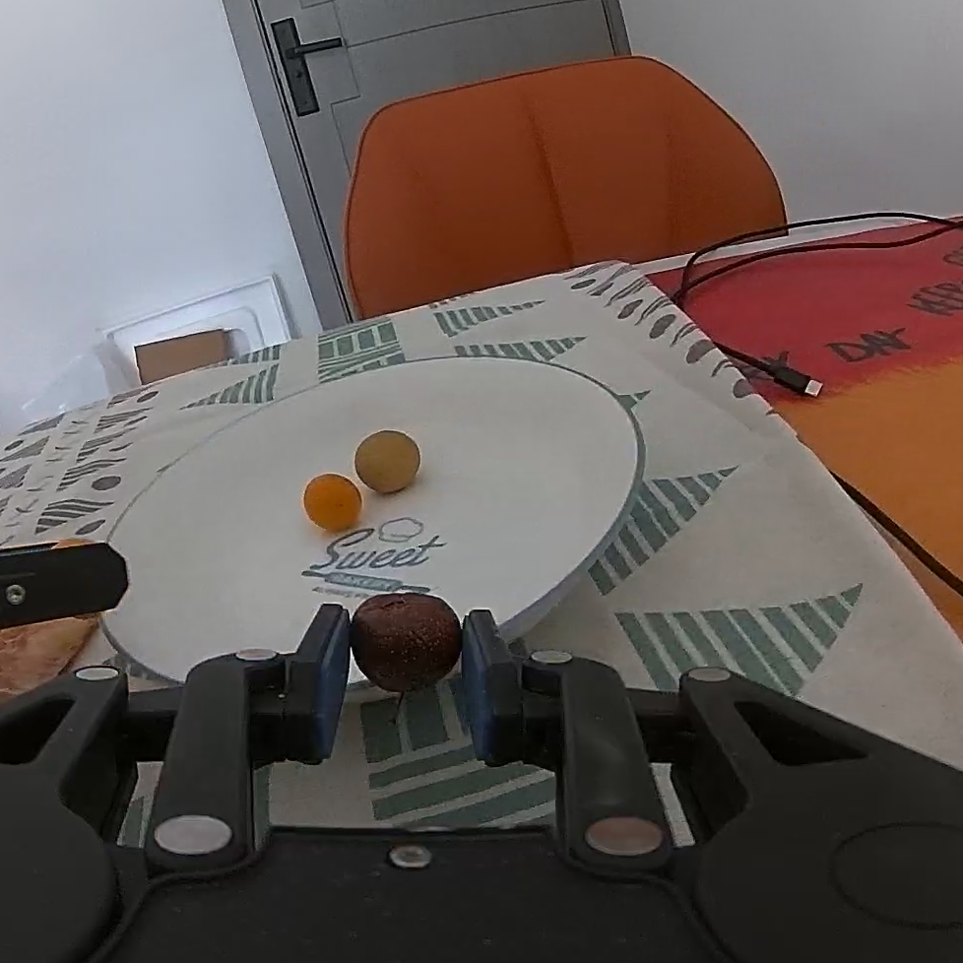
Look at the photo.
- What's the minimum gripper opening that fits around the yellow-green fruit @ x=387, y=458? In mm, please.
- 27mm
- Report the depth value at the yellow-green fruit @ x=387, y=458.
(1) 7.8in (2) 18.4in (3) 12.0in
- 3
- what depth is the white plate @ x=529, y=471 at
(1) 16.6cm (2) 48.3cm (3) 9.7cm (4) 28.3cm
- 4
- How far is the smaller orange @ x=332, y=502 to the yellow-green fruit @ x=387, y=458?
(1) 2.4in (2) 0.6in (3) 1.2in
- 3
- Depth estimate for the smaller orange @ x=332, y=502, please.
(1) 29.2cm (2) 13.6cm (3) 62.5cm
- 1
